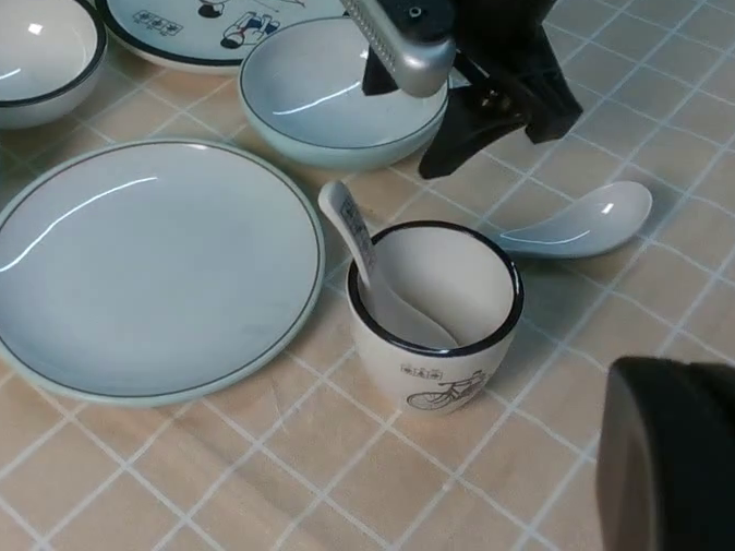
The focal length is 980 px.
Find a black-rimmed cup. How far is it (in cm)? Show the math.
Location: (455, 276)
Edges: (374, 381), (486, 238)
Apparent size = sqrt((486 - 374)^2 + (381 - 238)^2) = 182 px
Real size ≈ 8.3 cm
Distance from the camera = focal length * real size / apparent size = 980 * 8.3 / 182 = 44.7 cm
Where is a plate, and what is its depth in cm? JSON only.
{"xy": [149, 279], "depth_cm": 52.5}
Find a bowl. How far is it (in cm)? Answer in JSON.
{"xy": [9, 34], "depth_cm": 62.6}
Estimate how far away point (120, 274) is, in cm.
52.7
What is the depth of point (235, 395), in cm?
48.0
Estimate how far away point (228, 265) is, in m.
0.532
